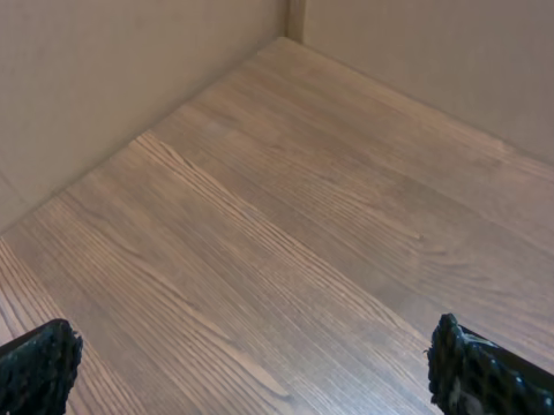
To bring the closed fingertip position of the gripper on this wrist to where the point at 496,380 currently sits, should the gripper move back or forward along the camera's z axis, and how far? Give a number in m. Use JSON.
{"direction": "back", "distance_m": 0.021}

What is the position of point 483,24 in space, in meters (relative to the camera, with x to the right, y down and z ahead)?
(0.302, -0.269, 0.562)

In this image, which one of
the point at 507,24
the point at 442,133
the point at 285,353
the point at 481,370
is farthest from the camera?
the point at 442,133

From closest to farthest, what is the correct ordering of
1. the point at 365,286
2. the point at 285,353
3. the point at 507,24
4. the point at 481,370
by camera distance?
1. the point at 481,370
2. the point at 285,353
3. the point at 365,286
4. the point at 507,24

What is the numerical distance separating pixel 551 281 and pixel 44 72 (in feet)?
2.367

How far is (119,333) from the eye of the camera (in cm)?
46.4

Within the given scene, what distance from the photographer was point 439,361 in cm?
9.6

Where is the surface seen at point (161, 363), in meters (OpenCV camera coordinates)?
(-0.141, 0.189, 0.446)

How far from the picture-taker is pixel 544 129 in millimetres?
600

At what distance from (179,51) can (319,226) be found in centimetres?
38.0

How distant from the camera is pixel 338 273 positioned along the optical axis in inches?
20.22

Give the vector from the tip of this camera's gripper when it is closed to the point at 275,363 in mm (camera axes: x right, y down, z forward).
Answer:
(3, 153, 354)

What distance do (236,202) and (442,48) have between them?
420 mm

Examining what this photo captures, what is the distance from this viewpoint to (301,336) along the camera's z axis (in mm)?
467

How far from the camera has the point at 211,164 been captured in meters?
0.616

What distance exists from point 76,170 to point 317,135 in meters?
0.406

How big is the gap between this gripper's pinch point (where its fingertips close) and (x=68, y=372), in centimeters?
4.7

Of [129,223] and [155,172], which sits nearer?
[129,223]

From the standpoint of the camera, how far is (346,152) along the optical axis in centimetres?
63.3

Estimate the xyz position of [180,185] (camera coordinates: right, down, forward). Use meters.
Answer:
(-0.155, -0.036, 0.593)

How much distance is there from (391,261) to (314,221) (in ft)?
0.395

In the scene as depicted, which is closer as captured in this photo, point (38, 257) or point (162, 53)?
point (38, 257)

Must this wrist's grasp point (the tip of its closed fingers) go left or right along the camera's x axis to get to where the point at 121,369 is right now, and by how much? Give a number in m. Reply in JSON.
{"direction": "left", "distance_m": 0.182}

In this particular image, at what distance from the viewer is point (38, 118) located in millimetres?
497

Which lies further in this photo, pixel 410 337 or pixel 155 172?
pixel 155 172

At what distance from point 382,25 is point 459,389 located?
0.695 meters

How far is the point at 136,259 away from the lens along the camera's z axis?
20.49 inches
